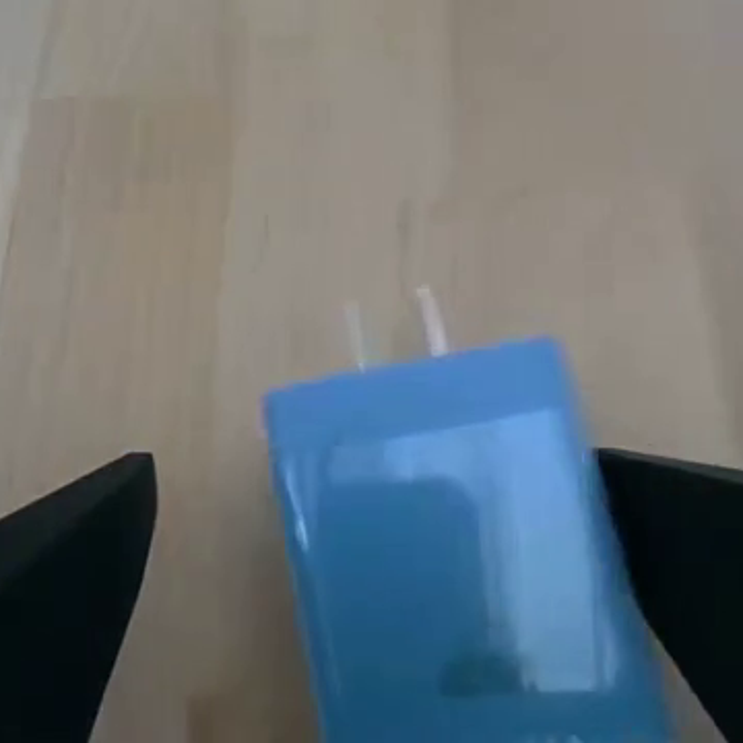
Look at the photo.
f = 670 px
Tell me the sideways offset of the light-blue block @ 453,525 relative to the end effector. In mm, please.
That's 8 mm to the right.
